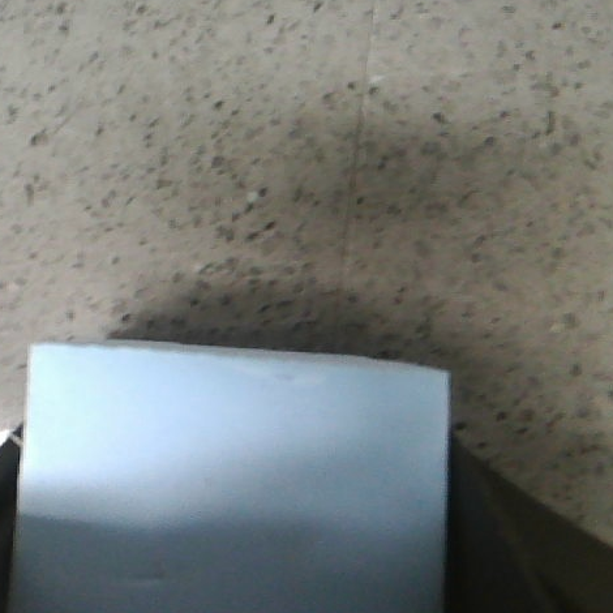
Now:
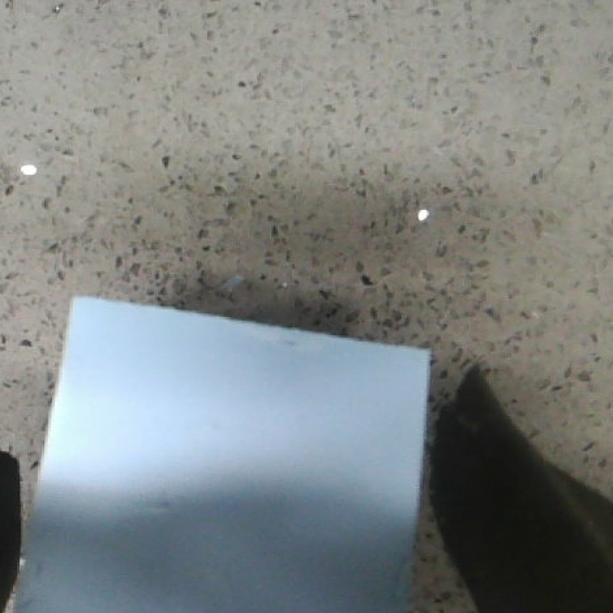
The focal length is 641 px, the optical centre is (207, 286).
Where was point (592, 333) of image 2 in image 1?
[66, 311]
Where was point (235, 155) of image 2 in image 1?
out of view
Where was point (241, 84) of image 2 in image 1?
out of view
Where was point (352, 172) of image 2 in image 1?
out of view
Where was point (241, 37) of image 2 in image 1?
out of view
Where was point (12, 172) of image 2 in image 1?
out of view
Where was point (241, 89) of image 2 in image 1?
out of view
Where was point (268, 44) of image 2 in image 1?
out of view
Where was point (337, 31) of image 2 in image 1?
out of view
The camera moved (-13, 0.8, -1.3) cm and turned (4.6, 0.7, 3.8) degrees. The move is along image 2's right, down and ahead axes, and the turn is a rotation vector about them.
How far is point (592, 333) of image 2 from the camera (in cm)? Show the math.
Match in image 1: (66, 311)
Lens distortion: small
Without the rotation = (66, 311) rotated by (-4.6, -0.7, -3.8) degrees = (60, 373)
Shift in x = 60 − 592 = -532 px
Pixels from centre = 60 − 207 = -147 px
Depth = (focal length × move right − pixels from centre × move ahead) ÷ shift = (641 × (-13) − (-147) × (-1.3)) ÷ (-532) = (-8333 − 191.1) ÷ (-532) = -8524.1 ÷ (-532) = 16.0 cm
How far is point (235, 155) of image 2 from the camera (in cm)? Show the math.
Match in image 1: out of view, so can't triangulate
Estimated depth ≈ 17.1 cm
